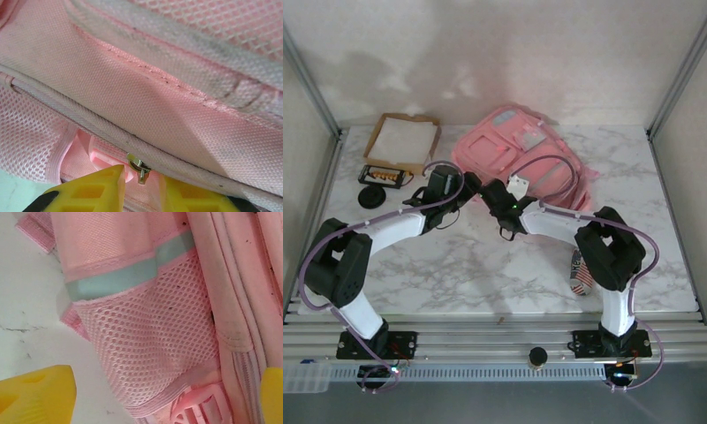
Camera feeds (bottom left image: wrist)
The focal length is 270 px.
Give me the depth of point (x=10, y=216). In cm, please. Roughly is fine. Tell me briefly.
Roughly 17 centimetres from the viewpoint.
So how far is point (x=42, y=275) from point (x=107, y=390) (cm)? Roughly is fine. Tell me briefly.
Roughly 9 centimetres in a straight line.
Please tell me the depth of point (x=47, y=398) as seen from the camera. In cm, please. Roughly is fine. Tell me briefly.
Close to 8 centimetres.
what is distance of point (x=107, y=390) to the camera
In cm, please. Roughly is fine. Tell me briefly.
21 centimetres, roughly.
